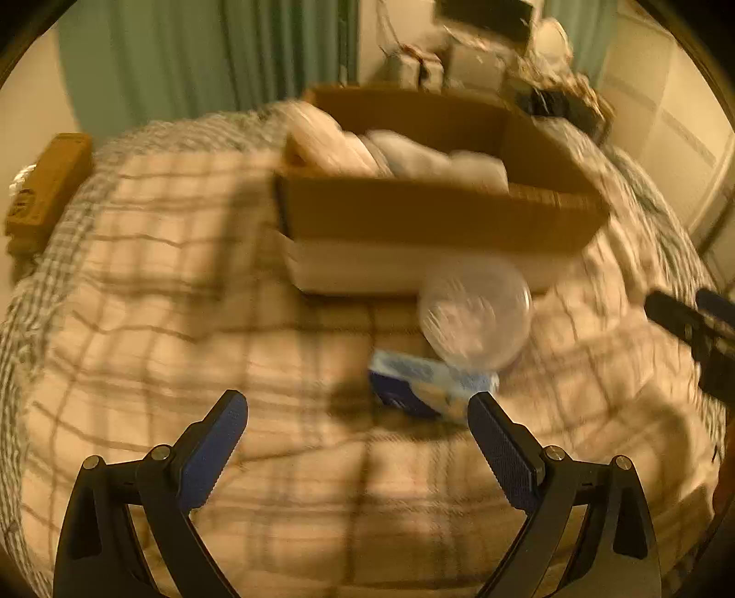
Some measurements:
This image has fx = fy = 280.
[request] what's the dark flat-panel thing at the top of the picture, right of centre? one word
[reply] Screen
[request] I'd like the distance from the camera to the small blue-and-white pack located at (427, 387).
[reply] 14.3 cm
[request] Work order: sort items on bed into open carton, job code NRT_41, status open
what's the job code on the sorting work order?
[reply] The job code is NRT_41.
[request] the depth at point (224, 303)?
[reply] 21.9 cm
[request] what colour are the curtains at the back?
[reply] green-teal
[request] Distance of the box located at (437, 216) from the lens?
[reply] 13.2 cm
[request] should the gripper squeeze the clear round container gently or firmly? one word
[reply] Gently
